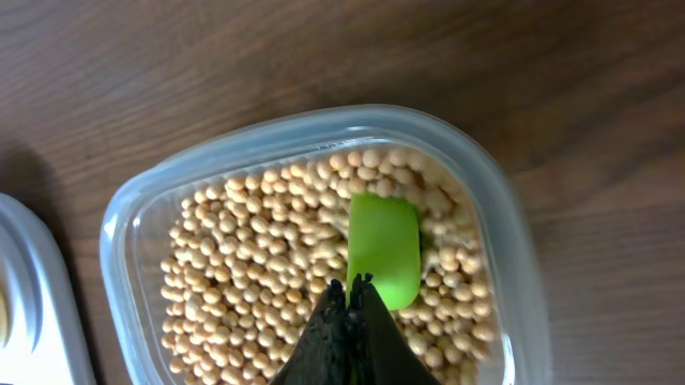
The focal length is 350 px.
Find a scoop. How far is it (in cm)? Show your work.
Position in the image: (383, 255)
Opposite edges: (347, 250), (418, 253)
Size in the image = sqrt((418 - 347)**2 + (253 - 250)**2) = 71 px
True size ~ 2.3 cm
Depth = focal length * true size / size in the image = 350 * 2.3 / 71 = 11.3 cm
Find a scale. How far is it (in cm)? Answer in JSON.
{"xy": [44, 352], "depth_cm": 26.5}
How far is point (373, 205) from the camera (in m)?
0.12
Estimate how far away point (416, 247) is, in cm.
11.4
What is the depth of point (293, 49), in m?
0.18
